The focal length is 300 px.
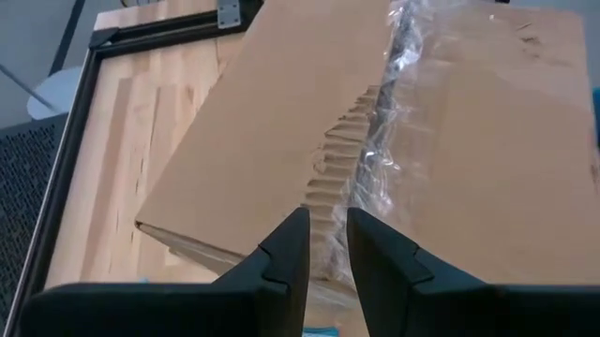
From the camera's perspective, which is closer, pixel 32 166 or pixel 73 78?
pixel 32 166

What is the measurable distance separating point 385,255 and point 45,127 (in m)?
1.02

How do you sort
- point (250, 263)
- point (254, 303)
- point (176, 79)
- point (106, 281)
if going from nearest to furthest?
point (254, 303), point (250, 263), point (106, 281), point (176, 79)

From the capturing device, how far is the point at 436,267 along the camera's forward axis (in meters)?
0.06

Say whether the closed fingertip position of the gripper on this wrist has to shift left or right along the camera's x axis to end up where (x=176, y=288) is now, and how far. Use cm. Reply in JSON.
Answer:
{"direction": "left", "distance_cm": 2.5}

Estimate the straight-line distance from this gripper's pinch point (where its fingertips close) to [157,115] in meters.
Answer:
0.57

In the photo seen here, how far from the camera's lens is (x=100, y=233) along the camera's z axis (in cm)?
47.6

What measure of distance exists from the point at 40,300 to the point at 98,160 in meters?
0.61

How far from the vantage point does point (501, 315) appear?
0.04m

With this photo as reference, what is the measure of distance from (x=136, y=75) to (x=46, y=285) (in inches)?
16.80

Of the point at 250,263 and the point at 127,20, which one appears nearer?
the point at 250,263

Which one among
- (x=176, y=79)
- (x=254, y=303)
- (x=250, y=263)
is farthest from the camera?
(x=176, y=79)

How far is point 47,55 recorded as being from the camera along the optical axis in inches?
72.16

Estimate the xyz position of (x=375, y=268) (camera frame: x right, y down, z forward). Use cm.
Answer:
(1.8, 2.4, 7.6)

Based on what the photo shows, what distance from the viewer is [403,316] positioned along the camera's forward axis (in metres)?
0.06

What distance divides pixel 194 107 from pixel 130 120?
0.415 ft

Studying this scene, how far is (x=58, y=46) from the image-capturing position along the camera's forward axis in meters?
1.87

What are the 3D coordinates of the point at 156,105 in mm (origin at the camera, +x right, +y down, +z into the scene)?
(-290, -131, 597)

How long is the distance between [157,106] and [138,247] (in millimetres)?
283

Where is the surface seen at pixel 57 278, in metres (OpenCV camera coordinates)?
(-0.365, 0.160, 0.447)

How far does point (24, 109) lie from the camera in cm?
162.2

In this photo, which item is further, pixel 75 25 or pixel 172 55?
pixel 75 25

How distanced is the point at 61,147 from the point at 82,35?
184.0cm

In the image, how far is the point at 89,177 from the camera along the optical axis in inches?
20.80

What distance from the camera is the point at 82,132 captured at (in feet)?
1.90

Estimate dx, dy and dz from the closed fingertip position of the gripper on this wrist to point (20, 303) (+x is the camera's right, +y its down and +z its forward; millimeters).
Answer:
(-405, 166, 311)

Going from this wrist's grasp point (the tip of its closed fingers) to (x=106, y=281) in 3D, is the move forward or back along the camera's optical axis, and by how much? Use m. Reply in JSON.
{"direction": "forward", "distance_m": 0.329}
